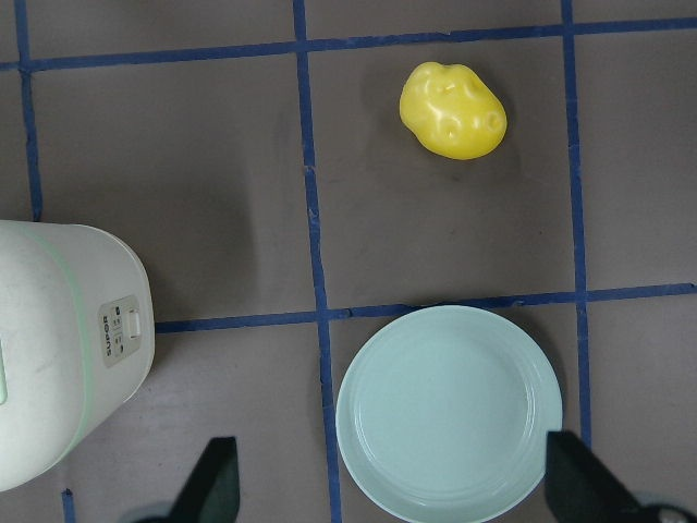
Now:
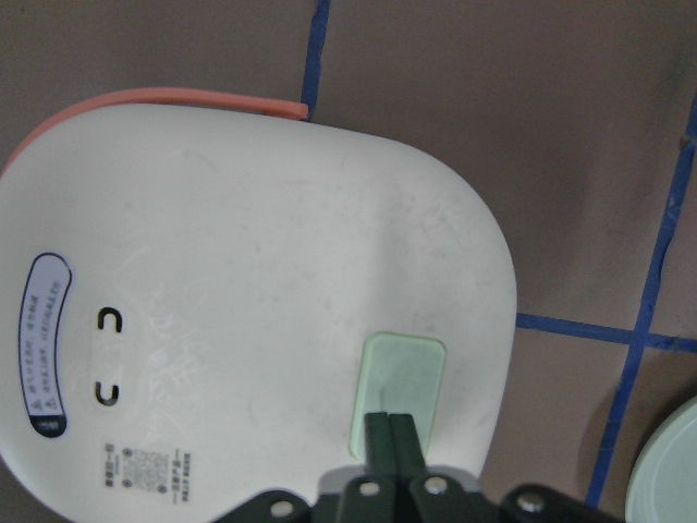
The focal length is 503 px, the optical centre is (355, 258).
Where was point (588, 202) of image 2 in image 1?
[253, 226]
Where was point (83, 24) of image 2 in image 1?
out of view
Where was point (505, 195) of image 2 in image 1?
[194, 235]
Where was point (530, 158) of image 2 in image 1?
[203, 205]
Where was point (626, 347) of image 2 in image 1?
[315, 323]
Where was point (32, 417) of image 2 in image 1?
out of view
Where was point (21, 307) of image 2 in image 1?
out of view
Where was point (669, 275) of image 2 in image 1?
[327, 264]
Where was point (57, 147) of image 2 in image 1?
out of view
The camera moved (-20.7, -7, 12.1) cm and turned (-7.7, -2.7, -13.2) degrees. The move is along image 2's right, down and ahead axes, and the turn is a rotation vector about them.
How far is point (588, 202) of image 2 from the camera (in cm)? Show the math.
Same point in image 1: (253, 226)
Lens distortion: small
With the camera's turn undone = (253, 226) rotated by (7.7, 2.7, 13.2) degrees = (293, 138)
Shift in x = 293 − 588 = -295 px
Pixels from centre = 293 − 355 = -62 px
Depth = (focal length × move right − pixels from centre × move ahead) ÷ shift = (503 × (-20.7) − (-62) × 12.1) ÷ (-295) = (-10412.1 − (-750.2)) ÷ (-295) = -9661.9 ÷ (-295) = 32.8 cm
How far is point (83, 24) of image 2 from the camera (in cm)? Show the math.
Same point in image 1: out of view, so can't triangulate
Depth by eye ≈ 32.1 cm
